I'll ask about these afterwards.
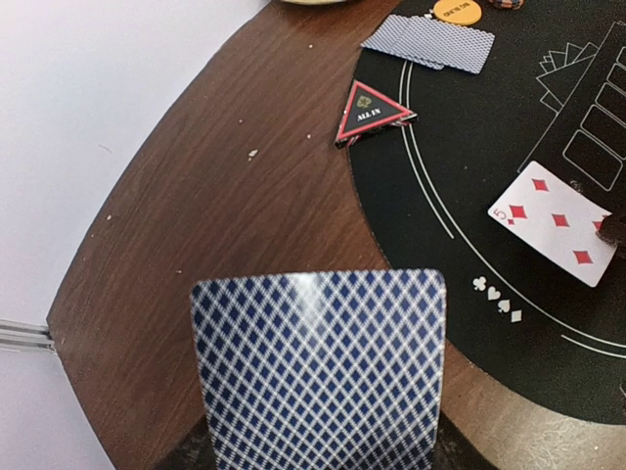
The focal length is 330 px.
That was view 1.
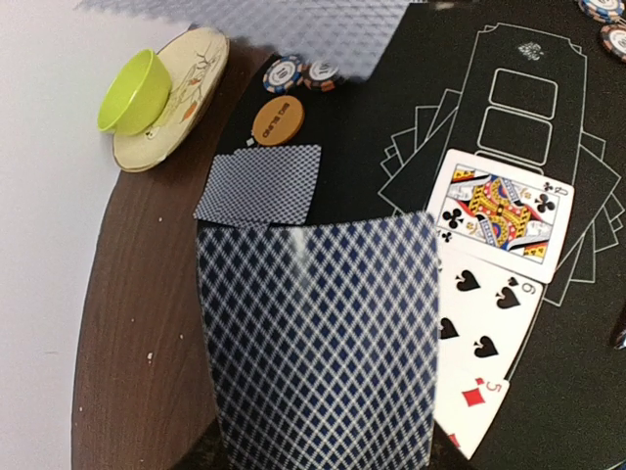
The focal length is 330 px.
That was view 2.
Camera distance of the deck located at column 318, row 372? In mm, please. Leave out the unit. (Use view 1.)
69
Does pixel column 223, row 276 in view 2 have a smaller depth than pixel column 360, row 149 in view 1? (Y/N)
Y
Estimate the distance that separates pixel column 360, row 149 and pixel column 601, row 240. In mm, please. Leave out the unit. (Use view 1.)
189
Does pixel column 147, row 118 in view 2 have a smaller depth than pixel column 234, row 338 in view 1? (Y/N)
N
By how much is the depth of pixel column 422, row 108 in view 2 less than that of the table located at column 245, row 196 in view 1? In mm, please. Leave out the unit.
69
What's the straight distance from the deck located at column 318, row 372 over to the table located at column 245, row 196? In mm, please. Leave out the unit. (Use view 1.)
229
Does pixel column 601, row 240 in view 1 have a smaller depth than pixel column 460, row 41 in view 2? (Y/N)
Y
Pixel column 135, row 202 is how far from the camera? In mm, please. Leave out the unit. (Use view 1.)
335
